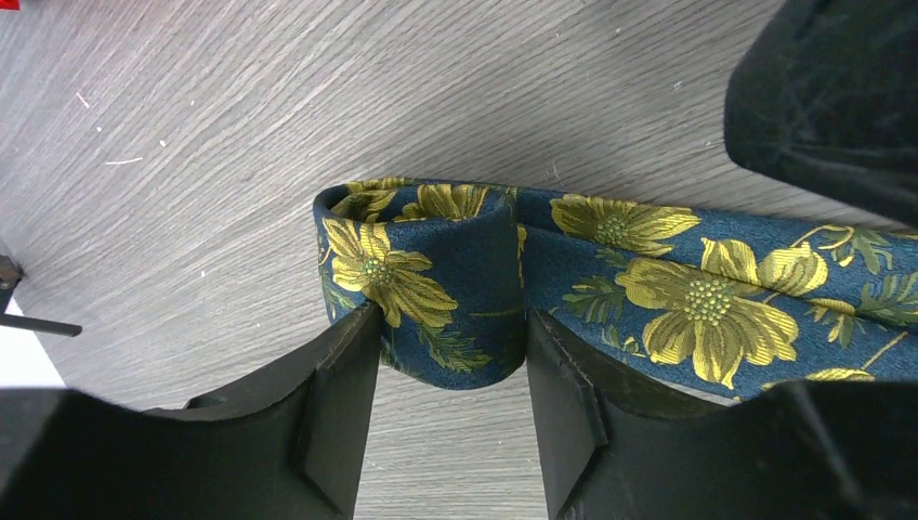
- How far would the fingers have to move in a straight line to touch the fabric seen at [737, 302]?
- About 3 inches.
